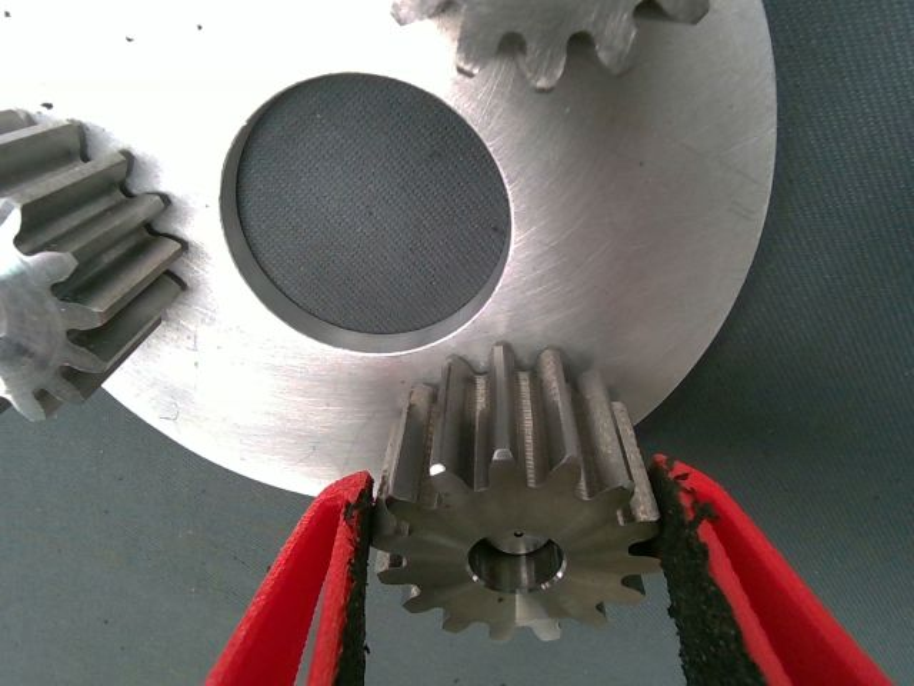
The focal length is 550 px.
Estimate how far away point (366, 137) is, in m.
0.09
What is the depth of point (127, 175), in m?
0.09
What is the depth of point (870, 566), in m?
0.15
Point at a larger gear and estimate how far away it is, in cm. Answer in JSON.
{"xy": [514, 495], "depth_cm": 8.1}
